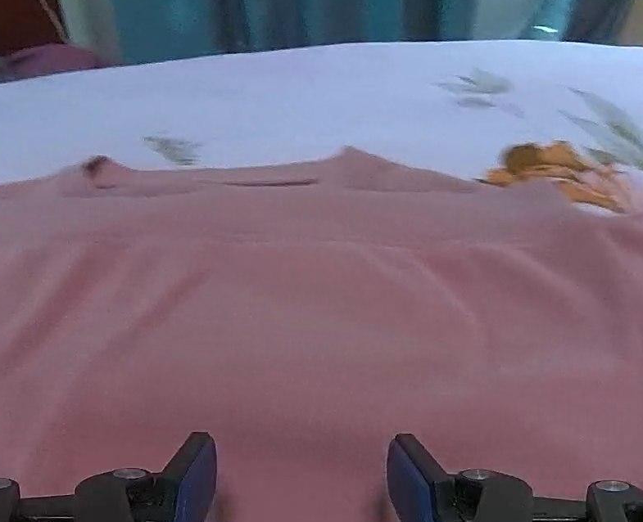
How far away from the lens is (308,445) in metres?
0.21

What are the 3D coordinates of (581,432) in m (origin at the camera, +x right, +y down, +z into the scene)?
(0.099, 0.063, 0.211)

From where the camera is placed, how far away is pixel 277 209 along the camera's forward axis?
13.10 inches

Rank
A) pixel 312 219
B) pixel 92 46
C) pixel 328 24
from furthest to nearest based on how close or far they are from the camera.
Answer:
1. pixel 92 46
2. pixel 328 24
3. pixel 312 219

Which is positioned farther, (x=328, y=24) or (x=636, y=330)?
(x=328, y=24)

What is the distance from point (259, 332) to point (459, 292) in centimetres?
9.2

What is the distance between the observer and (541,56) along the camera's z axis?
0.48 meters

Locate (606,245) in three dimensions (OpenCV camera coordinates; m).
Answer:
(0.145, -0.009, 0.290)

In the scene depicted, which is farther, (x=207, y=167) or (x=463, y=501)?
(x=207, y=167)

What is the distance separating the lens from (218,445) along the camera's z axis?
21.2cm

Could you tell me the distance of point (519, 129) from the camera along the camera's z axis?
39.8 cm

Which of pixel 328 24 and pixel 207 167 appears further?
pixel 328 24

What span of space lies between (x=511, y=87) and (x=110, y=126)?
310mm

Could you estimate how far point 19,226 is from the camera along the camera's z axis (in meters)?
0.34

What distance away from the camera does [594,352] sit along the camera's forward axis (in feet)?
0.79

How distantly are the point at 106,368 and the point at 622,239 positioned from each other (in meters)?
0.26

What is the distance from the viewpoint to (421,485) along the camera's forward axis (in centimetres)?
10.2

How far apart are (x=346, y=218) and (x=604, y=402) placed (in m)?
0.16

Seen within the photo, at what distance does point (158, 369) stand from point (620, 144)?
12.99 inches

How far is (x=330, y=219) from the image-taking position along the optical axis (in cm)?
32.2

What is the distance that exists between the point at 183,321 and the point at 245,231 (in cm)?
6.9

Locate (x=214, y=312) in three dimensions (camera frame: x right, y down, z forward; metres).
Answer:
(-0.047, 0.023, 0.268)

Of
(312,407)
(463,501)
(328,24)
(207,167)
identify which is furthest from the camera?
(328,24)
